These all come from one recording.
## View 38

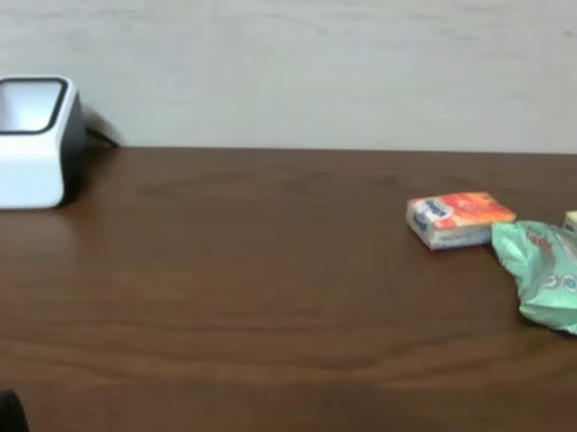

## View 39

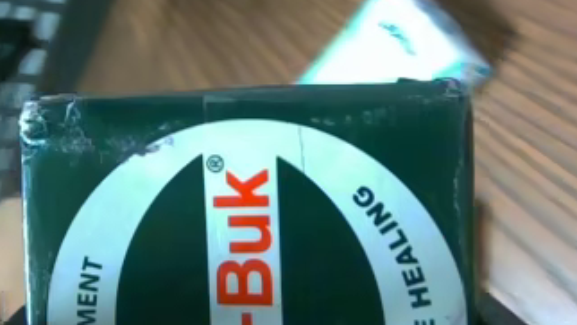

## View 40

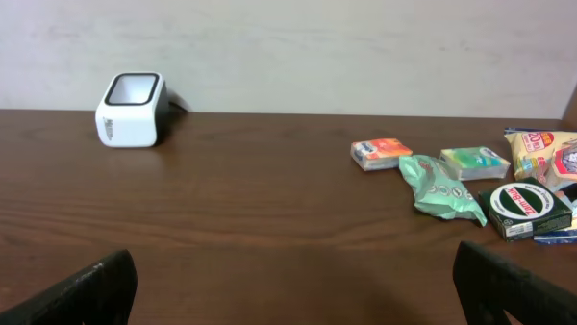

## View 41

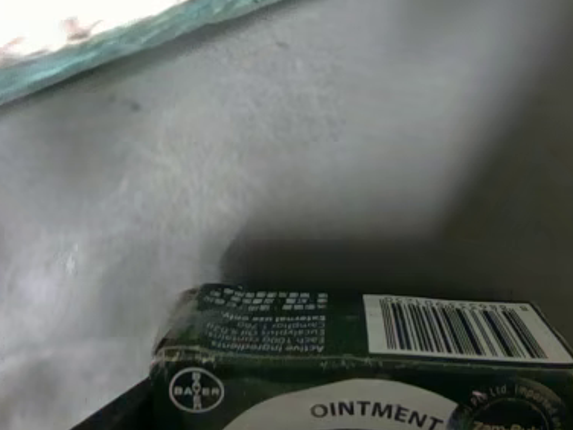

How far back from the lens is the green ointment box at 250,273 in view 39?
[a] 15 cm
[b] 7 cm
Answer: [b] 7 cm
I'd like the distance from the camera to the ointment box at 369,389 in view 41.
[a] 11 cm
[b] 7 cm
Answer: [b] 7 cm
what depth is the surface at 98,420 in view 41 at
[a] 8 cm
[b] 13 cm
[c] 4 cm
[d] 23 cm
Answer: [a] 8 cm
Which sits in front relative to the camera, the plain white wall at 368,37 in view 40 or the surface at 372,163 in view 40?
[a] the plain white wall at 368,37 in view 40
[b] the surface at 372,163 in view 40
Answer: [b] the surface at 372,163 in view 40
